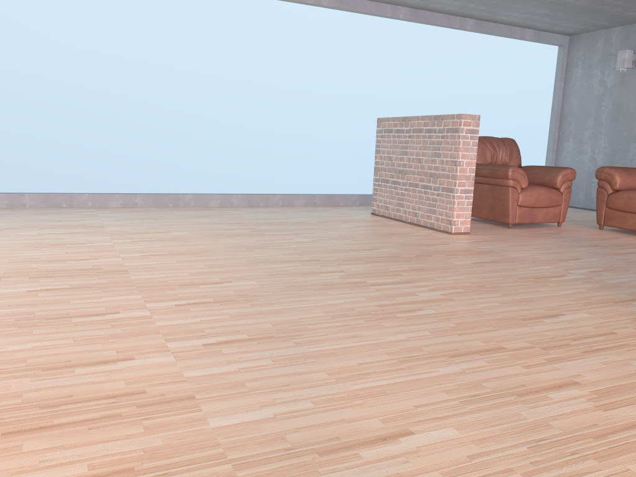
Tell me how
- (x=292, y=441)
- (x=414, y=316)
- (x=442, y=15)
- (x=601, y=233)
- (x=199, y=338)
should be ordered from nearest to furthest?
(x=292, y=441)
(x=199, y=338)
(x=414, y=316)
(x=601, y=233)
(x=442, y=15)

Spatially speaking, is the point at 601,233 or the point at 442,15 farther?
the point at 442,15

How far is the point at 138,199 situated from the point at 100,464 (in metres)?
4.92

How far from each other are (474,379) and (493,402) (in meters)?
0.16

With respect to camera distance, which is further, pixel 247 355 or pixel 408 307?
pixel 408 307

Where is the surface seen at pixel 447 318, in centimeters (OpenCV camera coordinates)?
(57, 35, 244)

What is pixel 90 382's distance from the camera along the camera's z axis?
5.40 feet

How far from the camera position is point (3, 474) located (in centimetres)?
119

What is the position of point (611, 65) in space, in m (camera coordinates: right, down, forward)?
(3.97, -2.34, 7.44)

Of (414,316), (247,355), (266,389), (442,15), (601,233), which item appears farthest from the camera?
(442,15)

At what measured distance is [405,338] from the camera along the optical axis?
7.09 feet

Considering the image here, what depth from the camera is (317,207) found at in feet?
21.6

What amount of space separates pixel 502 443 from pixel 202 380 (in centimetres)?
88

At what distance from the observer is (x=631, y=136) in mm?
7210

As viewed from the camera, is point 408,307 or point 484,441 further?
point 408,307

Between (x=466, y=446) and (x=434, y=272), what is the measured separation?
201 cm

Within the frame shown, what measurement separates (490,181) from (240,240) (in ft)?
9.20

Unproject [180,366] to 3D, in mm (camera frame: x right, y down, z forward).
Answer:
(-448, 416, 1796)

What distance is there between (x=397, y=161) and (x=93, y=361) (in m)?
4.33

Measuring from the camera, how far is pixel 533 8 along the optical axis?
6610mm

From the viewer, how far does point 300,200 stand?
666 cm

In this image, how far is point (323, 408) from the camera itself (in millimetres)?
1547

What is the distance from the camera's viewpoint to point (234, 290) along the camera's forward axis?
2.74 metres
